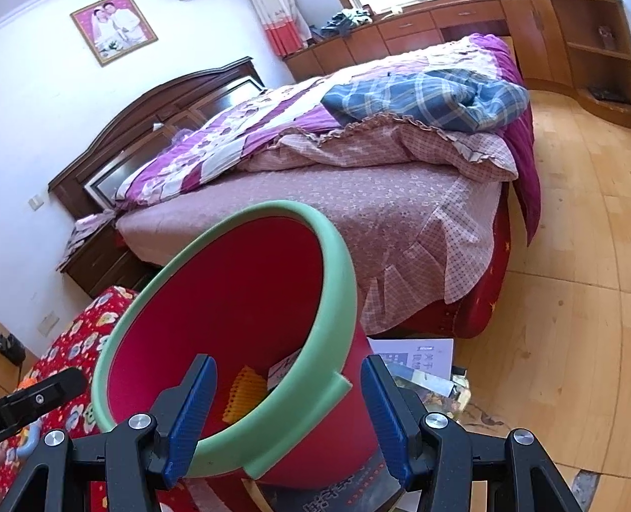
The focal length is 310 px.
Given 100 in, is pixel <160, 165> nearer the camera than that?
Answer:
yep
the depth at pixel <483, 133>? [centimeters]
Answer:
Looks like 40 cm.
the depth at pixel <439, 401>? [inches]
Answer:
It's about 13 in away.
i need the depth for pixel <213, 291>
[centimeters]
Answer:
It's roughly 34 cm from the lens.
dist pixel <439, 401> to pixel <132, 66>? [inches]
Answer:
That's roughly 106 in.
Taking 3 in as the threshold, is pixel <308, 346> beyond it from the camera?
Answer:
yep
